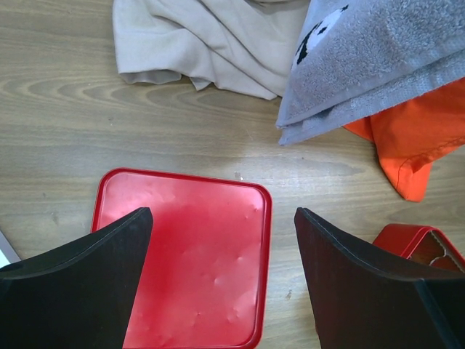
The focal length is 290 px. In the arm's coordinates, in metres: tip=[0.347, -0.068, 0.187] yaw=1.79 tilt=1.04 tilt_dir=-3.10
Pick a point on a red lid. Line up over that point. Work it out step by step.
Red lid: pixel (202, 289)
Where the gripper would land: (185, 215)
Offset right in the picture: about 0.019 m
Offset up in the picture: about -0.078 m
Picture right, in the arm's axes = (cos(yaw), sin(yaw)) = (cos(1.79), sin(1.79)) = (-0.217, 0.976)
Picture up, in the arm's axes = (-sin(yaw), cos(yaw)) = (-0.976, -0.217)
Move = offset right * picture right + offset up * picture up = 0.019 * (-0.217, 0.976) + (-0.078) * (-0.976, -0.217) = (0.072, 0.035) m
Goal = tip + move = (0.347, -0.068) + (0.072, 0.035) = (0.419, -0.033) m
Distance to move = sqrt(0.072^2 + 0.035^2) = 0.080 m
Lined up to begin with (within 0.02 m)? 0.080 >= 0.02, so no
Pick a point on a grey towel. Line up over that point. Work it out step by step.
Grey towel: pixel (368, 56)
Where the gripper would land: (185, 215)
Offset right in the picture: about 0.069 m
Offset up in the picture: about 0.079 m
Picture right, in the arm's axes = (cos(yaw), sin(yaw)) = (cos(1.79), sin(1.79)) = (-0.217, 0.976)
Picture up, in the arm's axes = (-sin(yaw), cos(yaw)) = (-0.976, -0.217)
Move = offset right * picture right + offset up * picture up = 0.069 * (-0.217, 0.976) + 0.079 * (-0.976, -0.217) = (-0.092, 0.050) m
Goal = tip + move = (0.347, -0.068) + (-0.092, 0.050) = (0.255, -0.018) m
Distance to move = sqrt((-0.092)^2 + 0.050^2) = 0.105 m
Lined up to begin with (within 0.02 m)? 0.105 >= 0.02, so no
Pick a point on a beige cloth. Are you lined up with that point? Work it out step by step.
Beige cloth: pixel (236, 45)
Where the gripper would land: (185, 215)
Offset right in the picture: about 0.052 m
Offset up in the picture: about 0.192 m
Picture right, in the arm's axes = (cos(yaw), sin(yaw)) = (cos(1.79), sin(1.79)) = (-0.217, 0.976)
Picture up, in the arm's axes = (-sin(yaw), cos(yaw)) = (-0.976, -0.217)
Move = offset right * picture right + offset up * picture up = 0.052 * (-0.217, 0.976) + 0.192 * (-0.976, -0.217) = (-0.199, 0.009) m
Goal = tip + move = (0.347, -0.068) + (-0.199, 0.009) = (0.148, -0.059) m
Distance to move = sqrt((-0.199)^2 + 0.009^2) = 0.199 m
Lined up (within 0.02 m)? 0.199 >= 0.02, so no
